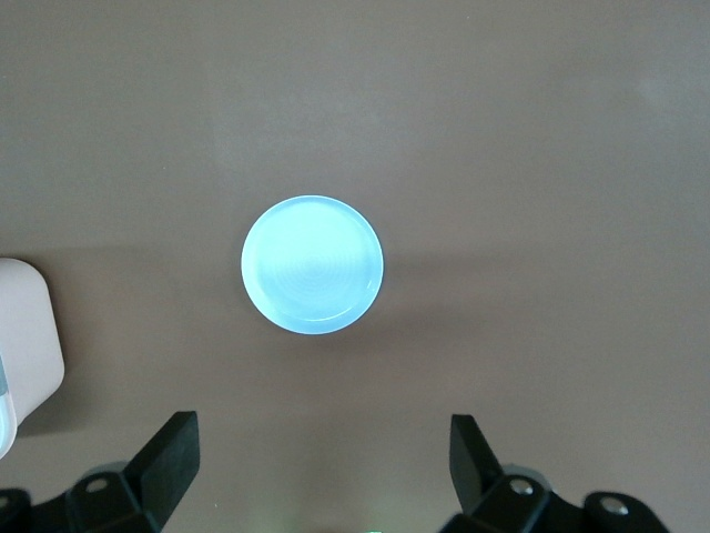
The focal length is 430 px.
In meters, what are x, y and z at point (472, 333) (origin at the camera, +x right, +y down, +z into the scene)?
(0.162, 0.093, 0.609)

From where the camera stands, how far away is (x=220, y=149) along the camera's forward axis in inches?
21.57

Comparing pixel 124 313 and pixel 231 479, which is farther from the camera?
pixel 231 479

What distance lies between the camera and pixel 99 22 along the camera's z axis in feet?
1.689

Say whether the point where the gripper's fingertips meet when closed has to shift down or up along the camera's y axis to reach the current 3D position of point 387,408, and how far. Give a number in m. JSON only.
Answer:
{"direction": "down", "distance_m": 0.144}

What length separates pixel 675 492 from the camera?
672 millimetres

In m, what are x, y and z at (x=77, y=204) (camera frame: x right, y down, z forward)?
(-0.364, -0.082, 0.551)

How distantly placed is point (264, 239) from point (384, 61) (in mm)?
272

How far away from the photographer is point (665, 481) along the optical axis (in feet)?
2.189

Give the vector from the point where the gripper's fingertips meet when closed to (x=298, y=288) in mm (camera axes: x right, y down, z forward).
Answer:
(-69, -33, 419)

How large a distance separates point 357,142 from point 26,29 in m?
0.419

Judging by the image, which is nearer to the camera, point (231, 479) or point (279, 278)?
point (279, 278)

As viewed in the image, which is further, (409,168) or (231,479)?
(231,479)

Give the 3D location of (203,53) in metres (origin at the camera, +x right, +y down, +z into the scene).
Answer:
(-0.190, -0.265, 0.526)

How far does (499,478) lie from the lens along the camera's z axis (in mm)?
113

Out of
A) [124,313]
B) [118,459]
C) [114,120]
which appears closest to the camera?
[114,120]

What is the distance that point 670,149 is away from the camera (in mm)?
573

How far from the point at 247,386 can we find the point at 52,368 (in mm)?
248

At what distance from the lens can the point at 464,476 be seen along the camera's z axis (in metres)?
0.131

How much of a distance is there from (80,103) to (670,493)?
3.343ft

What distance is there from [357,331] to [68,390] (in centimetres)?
41.6

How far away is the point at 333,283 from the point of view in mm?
583

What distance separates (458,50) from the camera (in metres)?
0.538

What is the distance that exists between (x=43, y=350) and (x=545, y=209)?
67.3cm

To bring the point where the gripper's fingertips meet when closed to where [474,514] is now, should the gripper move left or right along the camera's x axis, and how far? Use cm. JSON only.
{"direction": "right", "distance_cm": 3.6}

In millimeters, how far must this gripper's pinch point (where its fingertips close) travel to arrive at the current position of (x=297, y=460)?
527

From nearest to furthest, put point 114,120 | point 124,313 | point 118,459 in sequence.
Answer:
point 114,120 → point 124,313 → point 118,459
